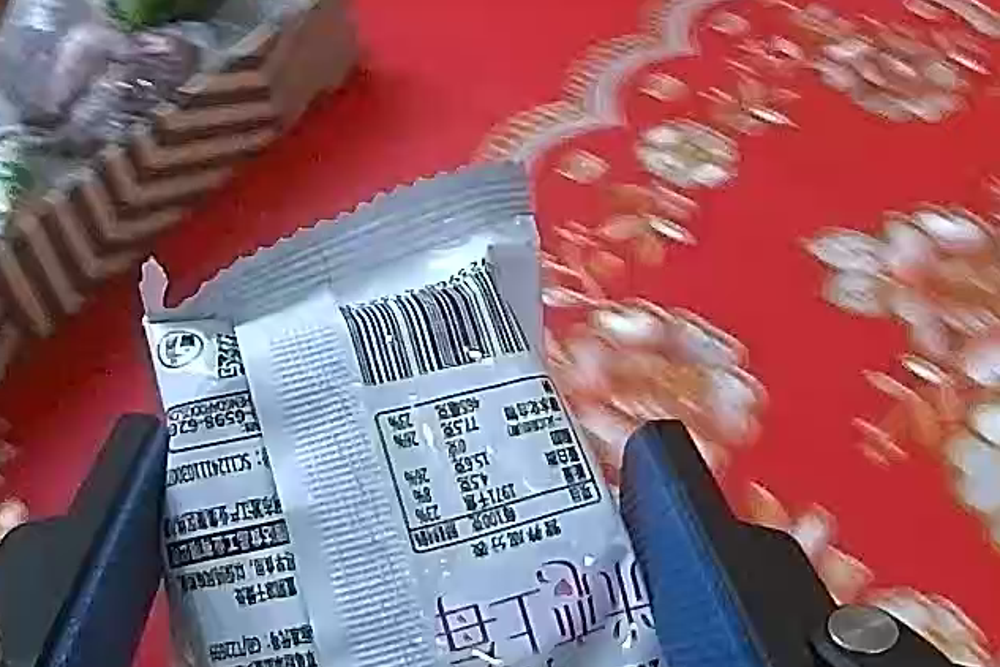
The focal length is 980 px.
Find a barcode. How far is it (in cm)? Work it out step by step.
Position in the image: (457, 320)
Edges: (356, 351), (504, 305)
Size in the image = √((504 - 356)² + (351 - 305)²) = 155 px
Physical size ≈ 1.9 cm
Distance = focal length · physical size / size in the image = 980 · 1.9 / 155 = 12.0 cm
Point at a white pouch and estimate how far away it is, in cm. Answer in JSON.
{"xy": [405, 591], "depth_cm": 10.0}
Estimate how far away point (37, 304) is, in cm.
24.7
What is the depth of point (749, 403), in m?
0.211
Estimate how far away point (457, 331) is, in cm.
11.6
